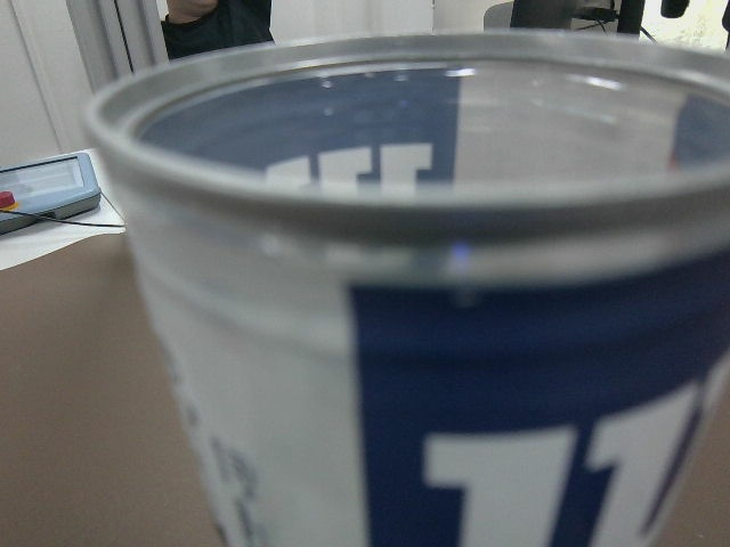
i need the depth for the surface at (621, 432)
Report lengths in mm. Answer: 112 mm
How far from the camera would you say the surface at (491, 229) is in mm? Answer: 95 mm
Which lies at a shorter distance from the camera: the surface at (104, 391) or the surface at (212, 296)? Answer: The surface at (212, 296)
